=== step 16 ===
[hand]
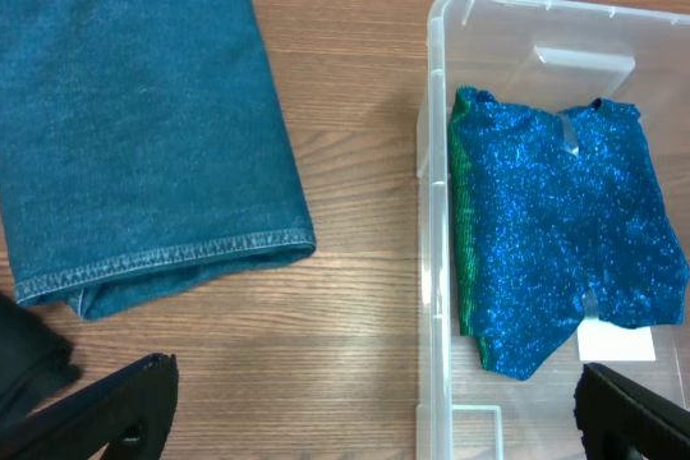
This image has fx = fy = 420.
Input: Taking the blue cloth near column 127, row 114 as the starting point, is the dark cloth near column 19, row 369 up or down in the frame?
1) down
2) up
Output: 1) down
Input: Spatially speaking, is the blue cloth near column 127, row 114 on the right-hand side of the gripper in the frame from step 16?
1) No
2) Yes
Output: 1) No
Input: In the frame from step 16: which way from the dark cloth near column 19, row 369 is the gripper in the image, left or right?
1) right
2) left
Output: 1) right
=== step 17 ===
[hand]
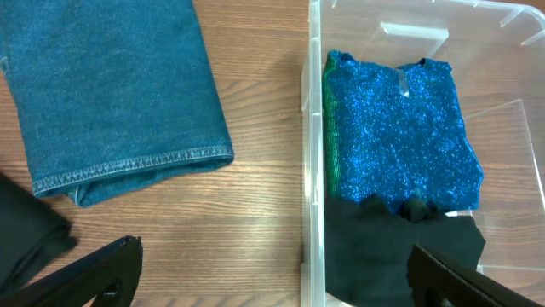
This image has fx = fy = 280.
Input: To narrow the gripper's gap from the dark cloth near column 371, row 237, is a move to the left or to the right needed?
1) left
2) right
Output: 2) right
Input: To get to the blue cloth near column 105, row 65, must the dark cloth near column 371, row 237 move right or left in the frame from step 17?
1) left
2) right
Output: 1) left
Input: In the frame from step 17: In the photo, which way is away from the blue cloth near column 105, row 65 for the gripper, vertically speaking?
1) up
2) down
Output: 2) down
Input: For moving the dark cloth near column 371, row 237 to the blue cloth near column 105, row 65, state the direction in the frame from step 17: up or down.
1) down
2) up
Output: 2) up
